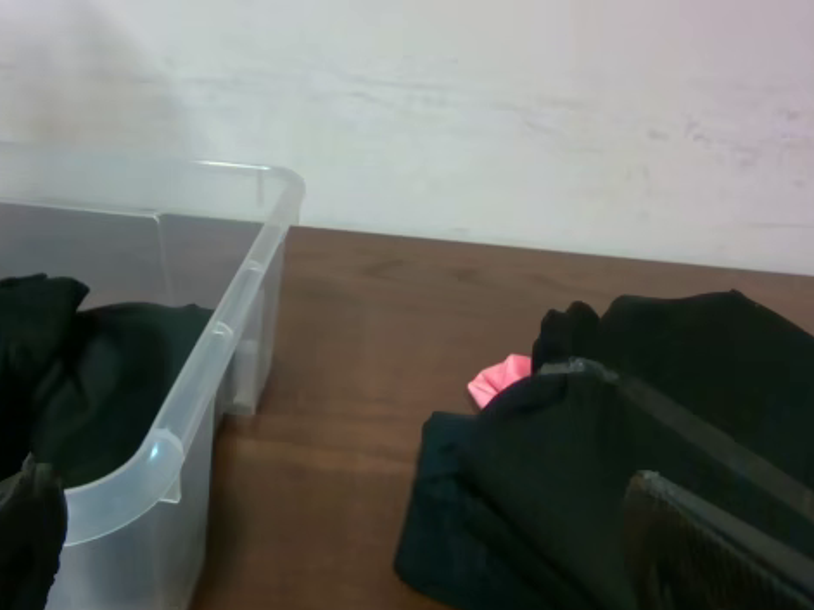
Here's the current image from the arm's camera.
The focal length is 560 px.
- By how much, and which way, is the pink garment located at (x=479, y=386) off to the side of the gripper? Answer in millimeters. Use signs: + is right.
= +86
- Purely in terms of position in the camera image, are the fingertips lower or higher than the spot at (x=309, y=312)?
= lower
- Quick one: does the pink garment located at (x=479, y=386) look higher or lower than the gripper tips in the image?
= higher
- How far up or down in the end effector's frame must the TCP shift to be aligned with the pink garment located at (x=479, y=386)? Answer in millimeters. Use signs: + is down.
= +123
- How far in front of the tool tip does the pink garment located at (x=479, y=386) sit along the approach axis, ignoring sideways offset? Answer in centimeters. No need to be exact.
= 23
